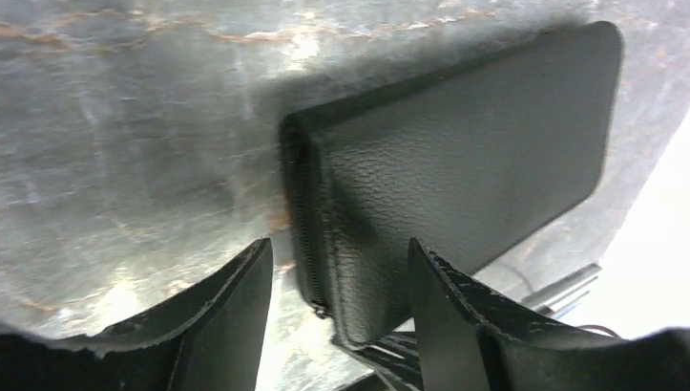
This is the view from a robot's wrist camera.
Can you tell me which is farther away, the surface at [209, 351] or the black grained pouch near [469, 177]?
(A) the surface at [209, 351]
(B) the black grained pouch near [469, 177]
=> B
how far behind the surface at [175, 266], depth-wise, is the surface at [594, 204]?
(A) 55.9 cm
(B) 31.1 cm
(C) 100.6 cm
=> B
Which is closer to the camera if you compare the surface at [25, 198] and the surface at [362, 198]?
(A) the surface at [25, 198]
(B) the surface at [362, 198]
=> A
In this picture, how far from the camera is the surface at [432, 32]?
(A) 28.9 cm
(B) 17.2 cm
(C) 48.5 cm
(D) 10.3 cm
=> B
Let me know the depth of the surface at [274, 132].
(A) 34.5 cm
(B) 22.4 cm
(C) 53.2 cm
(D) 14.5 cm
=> D
